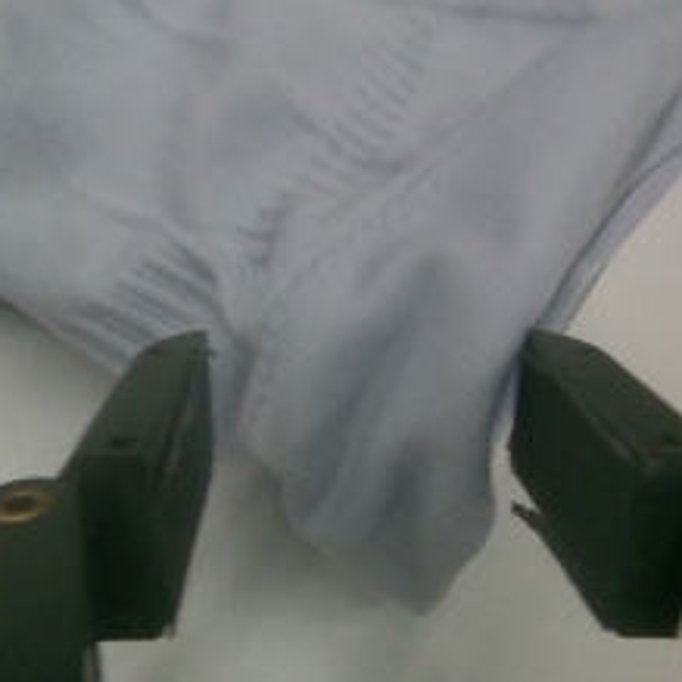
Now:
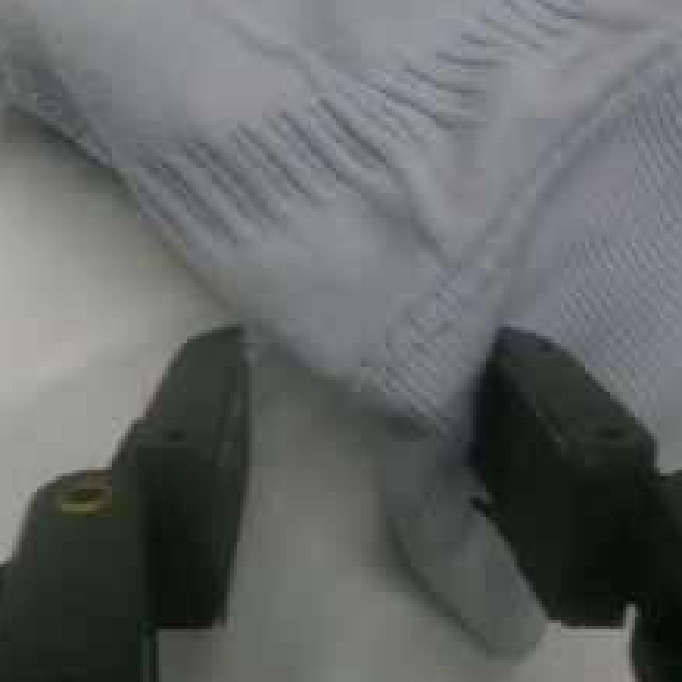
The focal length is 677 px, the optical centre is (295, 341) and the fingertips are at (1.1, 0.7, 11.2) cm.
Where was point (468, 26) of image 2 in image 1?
[284, 184]
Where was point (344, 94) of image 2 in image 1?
[191, 242]
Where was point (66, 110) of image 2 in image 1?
out of view
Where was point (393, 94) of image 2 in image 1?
[226, 249]
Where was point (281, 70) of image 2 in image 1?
[144, 232]
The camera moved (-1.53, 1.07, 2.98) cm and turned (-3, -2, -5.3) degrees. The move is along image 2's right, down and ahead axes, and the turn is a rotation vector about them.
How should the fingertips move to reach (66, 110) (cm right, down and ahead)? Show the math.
Same point in image 1: out of view, so can't triangulate
Depth by eye: about 10.4 cm
Right of the camera = (x - centre x) * depth / focal length = (66 - 295) * 10.4 / 677 = -3.5 cm
Down from the camera = (y - centre y) * depth / focal length = (110 - 341) * 10.4 / 677 = -3.5 cm
Offset = (right, down, depth) - fingertips = (-3.5, -3.5, 10.4) - (1.1, 0.7, 11.2) = (-4.6, -4.2, -0.8) cm
Is that point where the fingertips would close? no
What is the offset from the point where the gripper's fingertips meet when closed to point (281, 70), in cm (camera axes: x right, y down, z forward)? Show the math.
Same point in image 1: (144, 232)
Lens distortion: small
Without the rotation = (144, 232) rotated by (3, 2, 5.3) degrees = (180, 184)
Parallax in y = 184 - 70 = 114 px
Pixels from centre = 184 - 341 = -157 px
Depth = (focal length * move down - pixels from centre * move ahead) / parallax = (677 * 1.07 - (-157) * 2.98) / 114 = (724.39 - (-467.86)) / 114 = 1192.25 / 114 = 10.5 cm
Right of the camera = (x - centre x) * depth / focal length = (281 - 295) * 10.5 / 677 = -0.2 cm
Down from the camera = (y - centre y) * depth / focal length = (70 - 341) * 10.5 / 677 = -4.2 cm
Offset = (right, down, depth) - fingertips = (-0.2, -4.2, 10.5) - (1.1, 0.7, 11.2) = (-1.3, -4.9, -0.7) cm
Is that point where the fingertips would close? no
